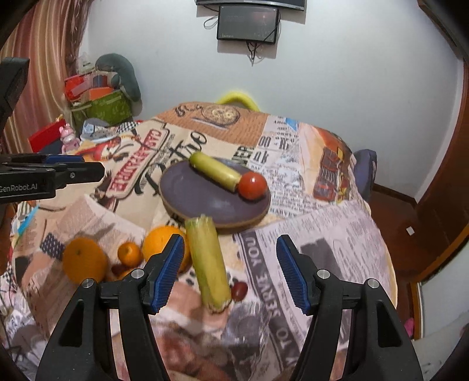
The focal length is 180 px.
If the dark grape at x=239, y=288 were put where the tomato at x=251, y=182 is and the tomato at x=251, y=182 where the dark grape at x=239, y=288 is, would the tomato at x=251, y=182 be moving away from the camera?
no

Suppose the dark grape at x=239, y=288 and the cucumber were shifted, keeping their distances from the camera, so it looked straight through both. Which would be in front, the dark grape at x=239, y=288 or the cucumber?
the dark grape

